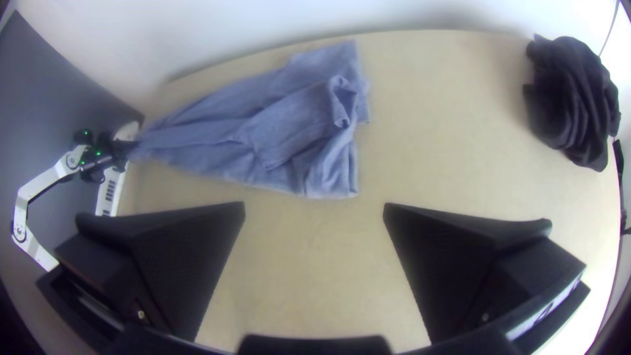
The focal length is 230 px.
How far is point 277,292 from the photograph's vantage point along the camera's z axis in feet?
0.82

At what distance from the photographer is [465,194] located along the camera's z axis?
218 millimetres

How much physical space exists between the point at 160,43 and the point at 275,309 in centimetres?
84.1

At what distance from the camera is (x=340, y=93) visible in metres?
0.31

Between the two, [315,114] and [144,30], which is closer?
[315,114]

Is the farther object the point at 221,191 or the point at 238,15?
the point at 238,15

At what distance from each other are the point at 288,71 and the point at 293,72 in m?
0.01

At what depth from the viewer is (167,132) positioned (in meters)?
0.45

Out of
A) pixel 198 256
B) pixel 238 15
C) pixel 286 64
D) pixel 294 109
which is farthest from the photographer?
pixel 238 15

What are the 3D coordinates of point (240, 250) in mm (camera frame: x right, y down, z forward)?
(-110, 146, 294)

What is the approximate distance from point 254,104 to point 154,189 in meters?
0.34

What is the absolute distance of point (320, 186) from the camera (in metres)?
0.26

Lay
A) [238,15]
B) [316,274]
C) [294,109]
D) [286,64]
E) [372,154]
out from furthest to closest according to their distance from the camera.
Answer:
1. [238,15]
2. [286,64]
3. [294,109]
4. [372,154]
5. [316,274]

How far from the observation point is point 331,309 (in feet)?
0.73

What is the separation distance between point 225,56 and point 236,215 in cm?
69.4

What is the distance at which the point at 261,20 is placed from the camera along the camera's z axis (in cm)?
50.4

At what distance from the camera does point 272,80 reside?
1.235ft

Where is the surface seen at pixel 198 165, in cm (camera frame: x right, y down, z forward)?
(-22.3, 2.8, 38.9)

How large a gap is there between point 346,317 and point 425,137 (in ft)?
0.80

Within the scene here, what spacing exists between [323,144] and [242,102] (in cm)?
19.5

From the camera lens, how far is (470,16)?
362 millimetres

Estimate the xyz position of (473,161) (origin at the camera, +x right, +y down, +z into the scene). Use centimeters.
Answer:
(19.3, 1.3, 22.8)

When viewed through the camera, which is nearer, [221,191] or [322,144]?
[322,144]
